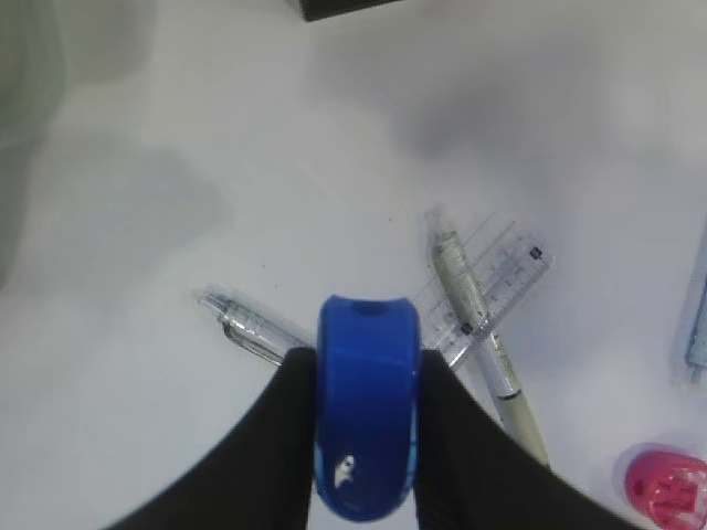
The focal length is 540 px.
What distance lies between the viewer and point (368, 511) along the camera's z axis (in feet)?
0.32

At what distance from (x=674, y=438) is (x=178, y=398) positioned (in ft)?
0.83

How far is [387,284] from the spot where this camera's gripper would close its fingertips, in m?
0.14

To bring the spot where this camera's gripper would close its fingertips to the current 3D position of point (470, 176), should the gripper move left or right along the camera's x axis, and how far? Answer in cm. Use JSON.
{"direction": "right", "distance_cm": 5.5}

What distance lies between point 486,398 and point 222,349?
131mm

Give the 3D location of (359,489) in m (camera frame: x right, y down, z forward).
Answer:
(0.001, 0.042, 0.095)

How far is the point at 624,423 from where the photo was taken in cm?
28.3

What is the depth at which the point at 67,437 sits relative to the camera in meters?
0.24

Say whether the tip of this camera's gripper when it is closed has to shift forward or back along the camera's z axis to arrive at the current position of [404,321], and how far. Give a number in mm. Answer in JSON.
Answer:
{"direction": "back", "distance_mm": 20}

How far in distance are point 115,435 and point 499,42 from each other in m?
0.26

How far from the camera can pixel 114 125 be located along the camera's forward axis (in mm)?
243

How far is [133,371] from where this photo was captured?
247 millimetres

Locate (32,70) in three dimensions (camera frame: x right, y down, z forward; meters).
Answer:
(-0.138, -0.076, 0.235)

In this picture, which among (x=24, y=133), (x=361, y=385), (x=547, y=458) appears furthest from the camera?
(x=547, y=458)

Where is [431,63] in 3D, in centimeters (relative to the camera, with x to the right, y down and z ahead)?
(3.7, -8.8, 26.3)

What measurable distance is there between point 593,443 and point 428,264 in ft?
0.42

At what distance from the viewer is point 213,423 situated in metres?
0.25

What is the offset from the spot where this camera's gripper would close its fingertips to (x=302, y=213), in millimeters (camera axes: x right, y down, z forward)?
(-27, -47, 135)

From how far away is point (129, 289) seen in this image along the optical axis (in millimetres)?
246

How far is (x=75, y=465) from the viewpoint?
245 millimetres

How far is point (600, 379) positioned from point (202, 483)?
25.8cm

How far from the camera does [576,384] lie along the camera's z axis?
0.914ft

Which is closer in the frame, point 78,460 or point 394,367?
point 394,367

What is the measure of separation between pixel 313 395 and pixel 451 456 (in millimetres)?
34

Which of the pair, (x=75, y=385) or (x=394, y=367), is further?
(x=75, y=385)

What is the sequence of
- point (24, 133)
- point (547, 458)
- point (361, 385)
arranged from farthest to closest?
point (547, 458) > point (24, 133) > point (361, 385)
